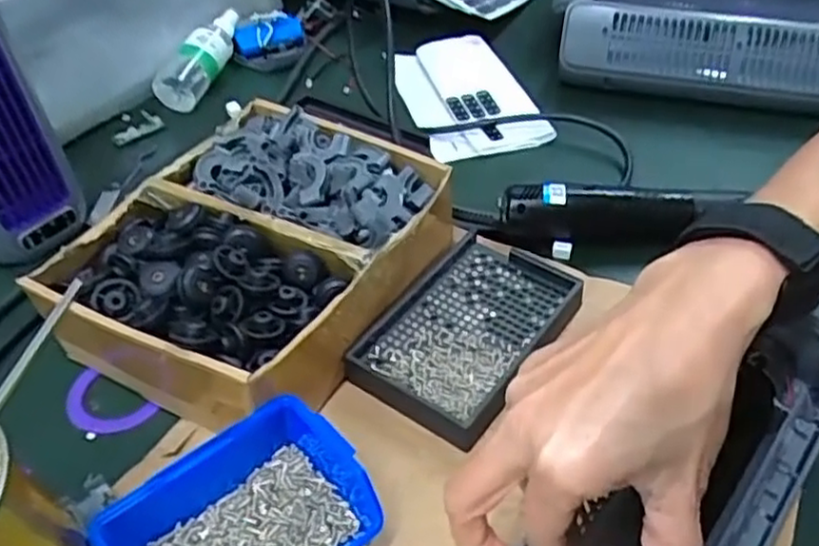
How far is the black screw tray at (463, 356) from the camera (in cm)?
45.2
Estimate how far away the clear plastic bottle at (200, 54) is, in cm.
67.4
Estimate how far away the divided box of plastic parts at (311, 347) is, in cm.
45.1
